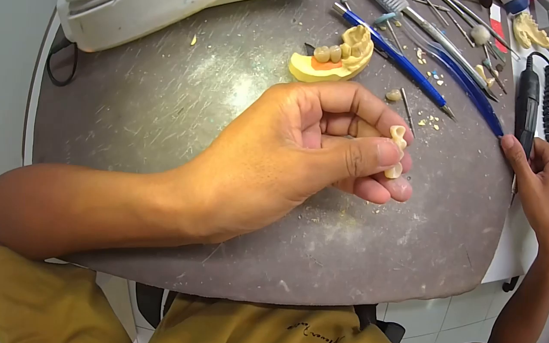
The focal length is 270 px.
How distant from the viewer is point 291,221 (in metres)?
0.191

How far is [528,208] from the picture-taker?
0.164m

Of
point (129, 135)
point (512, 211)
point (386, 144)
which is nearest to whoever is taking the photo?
point (386, 144)

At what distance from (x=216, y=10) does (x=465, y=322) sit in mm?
1852

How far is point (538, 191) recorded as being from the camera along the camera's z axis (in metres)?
0.155

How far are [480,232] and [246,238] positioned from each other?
0.223 metres

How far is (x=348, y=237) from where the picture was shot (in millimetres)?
194

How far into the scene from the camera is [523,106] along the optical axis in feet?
0.590

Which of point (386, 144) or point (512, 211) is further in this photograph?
point (512, 211)

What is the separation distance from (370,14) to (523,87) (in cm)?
19.0

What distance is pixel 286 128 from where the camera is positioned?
0.442ft

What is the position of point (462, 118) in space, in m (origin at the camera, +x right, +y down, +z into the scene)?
(0.165, -0.050, 0.191)

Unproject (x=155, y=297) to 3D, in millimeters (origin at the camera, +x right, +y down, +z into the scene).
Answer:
(-232, 231, 425)

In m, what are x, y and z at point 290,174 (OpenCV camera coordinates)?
(0.007, 0.002, 0.119)

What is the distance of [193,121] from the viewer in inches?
7.25

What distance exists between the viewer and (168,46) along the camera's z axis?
179 millimetres

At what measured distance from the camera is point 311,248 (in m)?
0.193

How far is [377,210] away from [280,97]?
0.387ft

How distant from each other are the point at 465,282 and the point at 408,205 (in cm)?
12.2

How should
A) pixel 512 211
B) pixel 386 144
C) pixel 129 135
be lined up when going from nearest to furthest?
1. pixel 386 144
2. pixel 129 135
3. pixel 512 211

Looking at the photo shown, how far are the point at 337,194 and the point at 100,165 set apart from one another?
0.625ft
